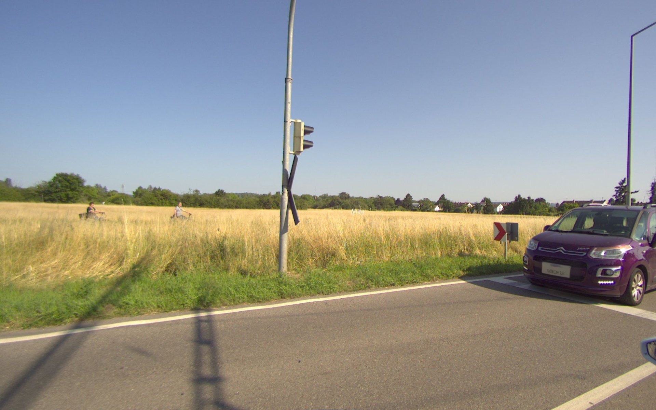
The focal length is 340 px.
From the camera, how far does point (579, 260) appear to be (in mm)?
6105

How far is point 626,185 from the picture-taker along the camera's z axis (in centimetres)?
1327

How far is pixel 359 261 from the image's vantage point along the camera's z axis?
25.0 ft

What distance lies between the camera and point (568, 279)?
675cm

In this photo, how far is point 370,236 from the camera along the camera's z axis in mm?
8982

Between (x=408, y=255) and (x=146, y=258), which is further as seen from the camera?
(x=408, y=255)

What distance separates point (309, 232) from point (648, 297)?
7.04 meters

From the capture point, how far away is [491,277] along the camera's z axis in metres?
6.96

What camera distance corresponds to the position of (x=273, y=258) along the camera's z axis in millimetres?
7482

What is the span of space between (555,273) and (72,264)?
884cm

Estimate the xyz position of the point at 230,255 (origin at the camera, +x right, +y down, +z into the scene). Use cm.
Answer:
(-209, 96, 707)

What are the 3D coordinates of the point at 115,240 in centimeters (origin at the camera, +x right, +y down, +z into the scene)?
(-420, 62, 659)

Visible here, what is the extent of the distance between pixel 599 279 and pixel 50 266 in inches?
368

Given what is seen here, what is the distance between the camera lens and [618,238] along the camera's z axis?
19.4 feet

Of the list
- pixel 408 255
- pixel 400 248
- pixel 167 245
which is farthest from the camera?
pixel 400 248

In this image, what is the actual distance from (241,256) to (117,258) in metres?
2.28

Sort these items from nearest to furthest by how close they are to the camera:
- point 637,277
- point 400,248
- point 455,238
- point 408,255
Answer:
1. point 637,277
2. point 408,255
3. point 400,248
4. point 455,238

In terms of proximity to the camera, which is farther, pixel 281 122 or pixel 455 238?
pixel 455 238

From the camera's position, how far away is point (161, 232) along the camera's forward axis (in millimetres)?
7486

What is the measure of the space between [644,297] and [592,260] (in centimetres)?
119

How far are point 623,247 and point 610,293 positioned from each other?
80cm

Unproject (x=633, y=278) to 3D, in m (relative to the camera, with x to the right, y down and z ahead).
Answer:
(5.15, 1.16, 5.71)

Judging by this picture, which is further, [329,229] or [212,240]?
[329,229]
